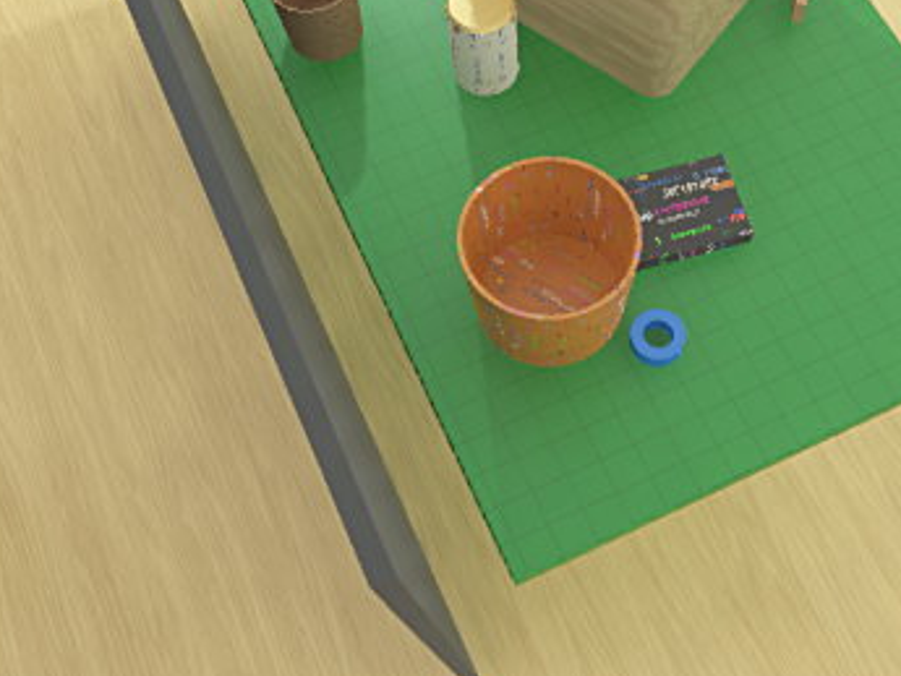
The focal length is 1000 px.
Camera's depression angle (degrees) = 65
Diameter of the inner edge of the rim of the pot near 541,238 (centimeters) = 16.5
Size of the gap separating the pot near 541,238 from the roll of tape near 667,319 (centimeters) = 1.5
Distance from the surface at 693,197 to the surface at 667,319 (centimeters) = 14.9
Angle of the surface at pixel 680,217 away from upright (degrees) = 90
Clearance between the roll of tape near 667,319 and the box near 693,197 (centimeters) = 5.5
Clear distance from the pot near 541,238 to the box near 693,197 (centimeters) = 1.1
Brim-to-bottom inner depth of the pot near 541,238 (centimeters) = 12.7
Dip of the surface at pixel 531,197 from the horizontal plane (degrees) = 86
